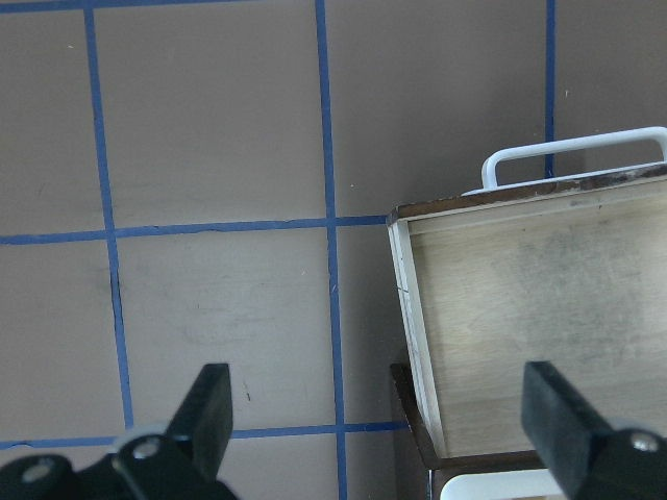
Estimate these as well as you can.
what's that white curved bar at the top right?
it looks like a handle.
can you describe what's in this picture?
a wooden drawer or box with a pale bottom and dark worn edges sits on the right, with a white handle along its far side. around it is a flat grey-brown surface crossed by a grid of blue lines. two dark gripper fingers poke in from the bottom of the view.
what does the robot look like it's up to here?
it seems to be working with the wooden drawer, maybe opening or closing it, though one photo can't say for sure.
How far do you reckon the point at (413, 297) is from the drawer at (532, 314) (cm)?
12.0 centimetres
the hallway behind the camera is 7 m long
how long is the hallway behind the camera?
7 m
